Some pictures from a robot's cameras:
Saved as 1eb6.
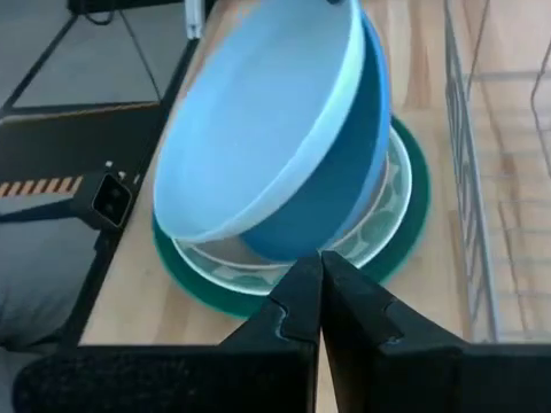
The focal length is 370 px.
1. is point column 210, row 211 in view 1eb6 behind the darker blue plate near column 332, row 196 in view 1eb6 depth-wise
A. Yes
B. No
A.
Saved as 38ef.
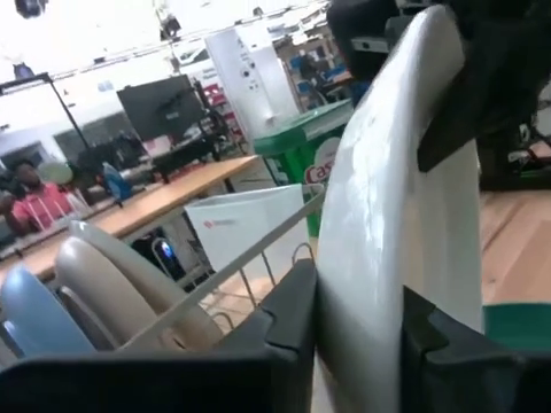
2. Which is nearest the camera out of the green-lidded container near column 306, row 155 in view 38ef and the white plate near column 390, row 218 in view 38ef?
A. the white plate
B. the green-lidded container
A.
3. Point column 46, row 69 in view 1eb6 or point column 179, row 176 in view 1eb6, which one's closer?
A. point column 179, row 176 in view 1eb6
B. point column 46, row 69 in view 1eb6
A.
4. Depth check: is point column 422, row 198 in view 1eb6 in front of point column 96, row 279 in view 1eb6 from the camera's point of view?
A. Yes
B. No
A.
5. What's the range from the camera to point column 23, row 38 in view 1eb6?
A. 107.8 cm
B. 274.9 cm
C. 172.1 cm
B.
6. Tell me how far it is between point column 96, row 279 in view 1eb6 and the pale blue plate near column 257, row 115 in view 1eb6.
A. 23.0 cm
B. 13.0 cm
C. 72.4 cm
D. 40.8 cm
A.
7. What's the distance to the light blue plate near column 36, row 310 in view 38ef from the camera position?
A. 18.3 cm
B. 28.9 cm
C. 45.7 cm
B.
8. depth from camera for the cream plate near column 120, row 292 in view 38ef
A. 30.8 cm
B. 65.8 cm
A.
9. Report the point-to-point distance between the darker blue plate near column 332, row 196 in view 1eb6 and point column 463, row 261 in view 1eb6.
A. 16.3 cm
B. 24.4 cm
A.
